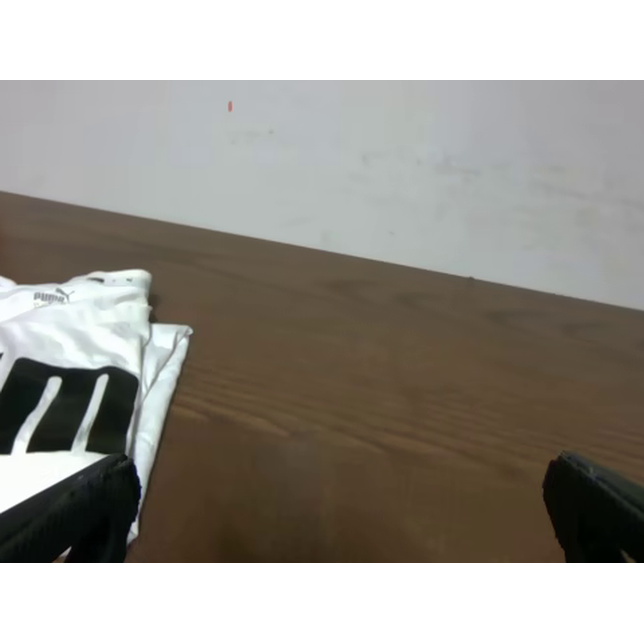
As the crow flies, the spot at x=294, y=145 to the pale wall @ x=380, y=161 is 4.4 inches.
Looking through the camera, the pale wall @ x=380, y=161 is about 21.6 inches away.
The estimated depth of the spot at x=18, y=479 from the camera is 9.4 inches.
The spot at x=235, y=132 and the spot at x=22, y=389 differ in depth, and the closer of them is the spot at x=22, y=389.
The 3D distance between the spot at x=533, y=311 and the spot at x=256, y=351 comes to 14.4 inches.
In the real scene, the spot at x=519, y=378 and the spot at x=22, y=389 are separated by 16.1 inches, point to point.
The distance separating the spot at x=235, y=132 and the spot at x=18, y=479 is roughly 18.0 inches.
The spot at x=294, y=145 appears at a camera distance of 21.8 inches.
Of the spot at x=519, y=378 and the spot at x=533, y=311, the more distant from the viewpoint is the spot at x=533, y=311.
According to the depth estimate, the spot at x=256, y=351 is 15.9 inches from the camera.
